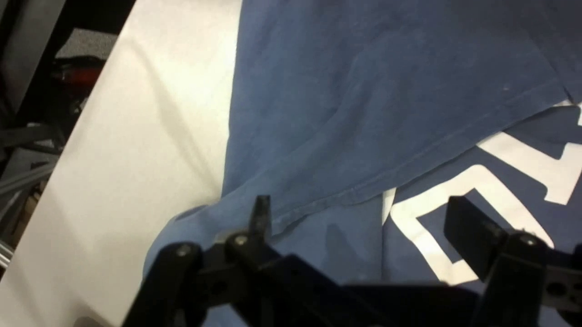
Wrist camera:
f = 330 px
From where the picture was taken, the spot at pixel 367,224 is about 26.4 cm away.
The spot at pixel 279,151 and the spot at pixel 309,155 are 2.6 cm apart.
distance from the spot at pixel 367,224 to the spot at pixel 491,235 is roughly 14.1 cm
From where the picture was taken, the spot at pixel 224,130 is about 29.3 cm away.
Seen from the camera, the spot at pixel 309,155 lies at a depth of 26.5 cm.
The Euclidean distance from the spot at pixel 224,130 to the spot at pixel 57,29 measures 20.2 cm.
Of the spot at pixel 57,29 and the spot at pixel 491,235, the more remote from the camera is the spot at pixel 57,29.
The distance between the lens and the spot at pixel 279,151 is 27.4 cm.
